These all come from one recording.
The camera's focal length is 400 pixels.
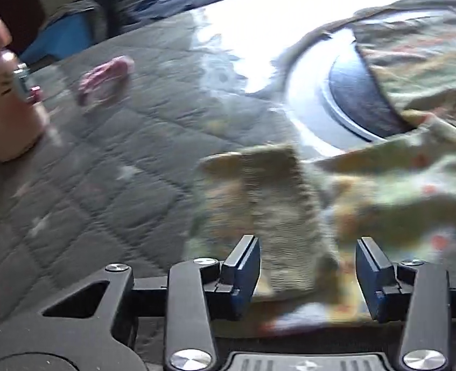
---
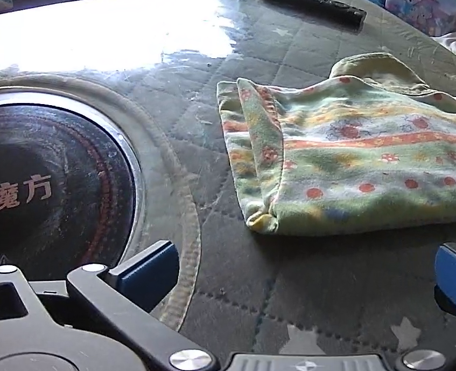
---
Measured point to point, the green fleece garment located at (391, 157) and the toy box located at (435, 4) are 1401 millimetres apart.
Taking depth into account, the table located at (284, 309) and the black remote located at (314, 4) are 478 millimetres apart.
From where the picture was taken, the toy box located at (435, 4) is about 1288 millimetres away.
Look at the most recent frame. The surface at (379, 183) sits 243 millimetres from the camera.
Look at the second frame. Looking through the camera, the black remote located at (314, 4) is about 538 millimetres away.
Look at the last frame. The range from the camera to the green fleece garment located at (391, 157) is 266 millimetres.
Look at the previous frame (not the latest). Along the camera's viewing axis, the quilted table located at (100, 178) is 322 millimetres out.
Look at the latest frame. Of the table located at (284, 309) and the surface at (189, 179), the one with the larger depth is the surface at (189, 179).
